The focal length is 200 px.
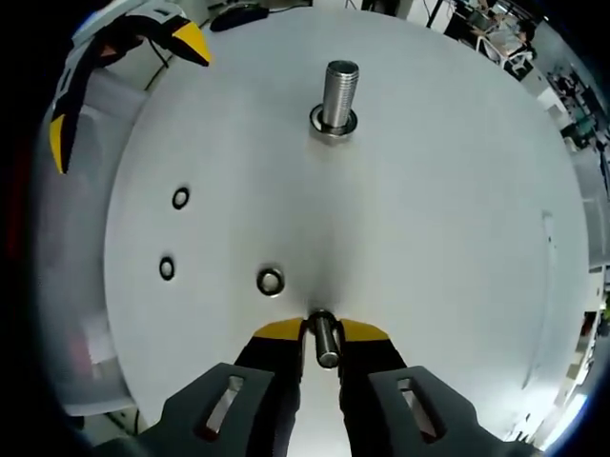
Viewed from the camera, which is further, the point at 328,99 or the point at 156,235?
the point at 156,235

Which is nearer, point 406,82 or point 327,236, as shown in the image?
point 327,236

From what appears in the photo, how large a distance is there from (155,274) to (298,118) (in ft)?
0.584

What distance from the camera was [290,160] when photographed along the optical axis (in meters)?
0.143

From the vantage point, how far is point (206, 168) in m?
0.143

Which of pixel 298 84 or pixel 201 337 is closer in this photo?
pixel 201 337

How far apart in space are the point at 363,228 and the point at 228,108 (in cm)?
16.4

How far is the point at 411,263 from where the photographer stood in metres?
0.132

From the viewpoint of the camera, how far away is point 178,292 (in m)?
0.126

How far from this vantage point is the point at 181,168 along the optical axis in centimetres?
14.3

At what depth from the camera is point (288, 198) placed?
0.454ft

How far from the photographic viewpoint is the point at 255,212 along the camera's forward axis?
137 mm

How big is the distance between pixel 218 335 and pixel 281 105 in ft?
0.641

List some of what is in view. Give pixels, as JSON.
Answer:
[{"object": "small bolt", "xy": [323, 338]}]

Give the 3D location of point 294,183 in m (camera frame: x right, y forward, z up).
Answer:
(-0.013, 0.140, 0.035)

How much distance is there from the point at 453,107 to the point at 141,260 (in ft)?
1.189

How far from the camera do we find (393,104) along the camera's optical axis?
15.6 cm

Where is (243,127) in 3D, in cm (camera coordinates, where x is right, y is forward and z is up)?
(-5.9, 14.9, 9.0)
